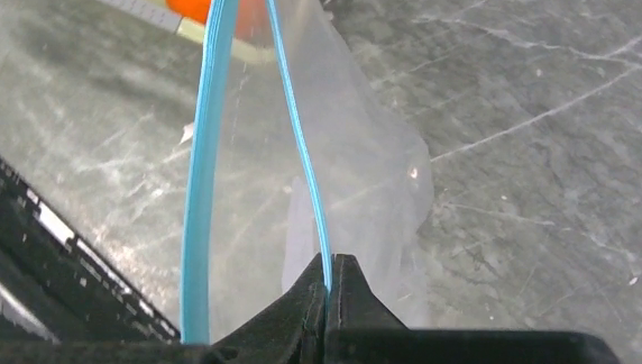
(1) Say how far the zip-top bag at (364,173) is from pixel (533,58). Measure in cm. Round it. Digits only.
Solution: 17
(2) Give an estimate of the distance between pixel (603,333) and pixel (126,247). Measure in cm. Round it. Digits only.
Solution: 38
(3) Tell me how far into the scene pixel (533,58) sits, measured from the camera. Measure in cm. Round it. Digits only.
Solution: 39
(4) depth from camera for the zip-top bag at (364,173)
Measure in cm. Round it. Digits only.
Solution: 38
